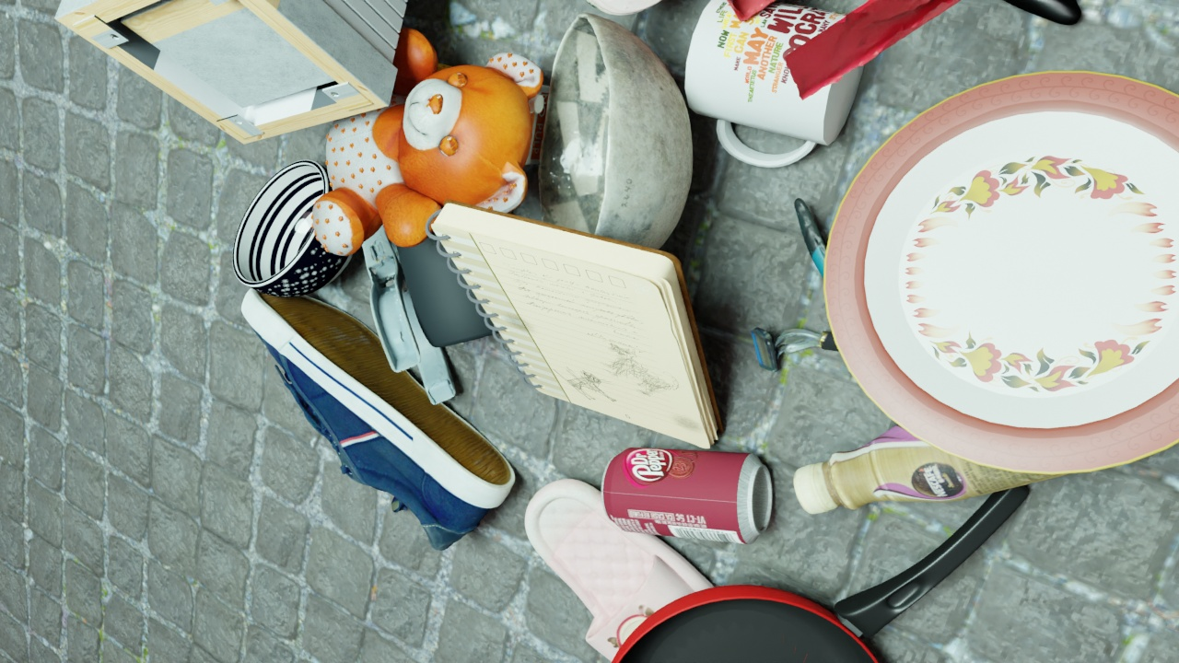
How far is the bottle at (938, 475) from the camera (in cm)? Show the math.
Edges: (797, 501), (1054, 476)
True size across the view ≈ 16.3 cm
Size in the image = √((1054 - 797)² + (501 - 476)²) = 258 px
Focal length ≈ 850 px
Depth = focal length × true size / size in the image = 850 × 16.3 / 258 = 53.7 cm
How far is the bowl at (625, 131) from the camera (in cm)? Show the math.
Edges: (612, 20), (612, 239)
True size across the view ≈ 14.5 cm
Size in the image = 239 - 20 = 219 px
Depth = focal length × true size / size in the image = 850 × 14.5 / 219 = 56.3 cm
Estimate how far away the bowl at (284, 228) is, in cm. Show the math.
Edges: (297, 160), (297, 296)
True size across the view ≈ 11.8 cm
Size in the image = 296 - 160 = 136 px
Depth = focal length × true size / size in the image = 850 × 11.8 / 136 = 73.8 cm
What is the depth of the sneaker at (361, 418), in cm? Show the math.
Edges: (244, 294), (483, 518)
True size across the view ≈ 28.6 cm
Size in the image = √((483 - 244)² + (518 - 294)²) = 328 px
Depth = focal length × true size / size in the image = 850 × 28.6 / 328 = 74.1 cm
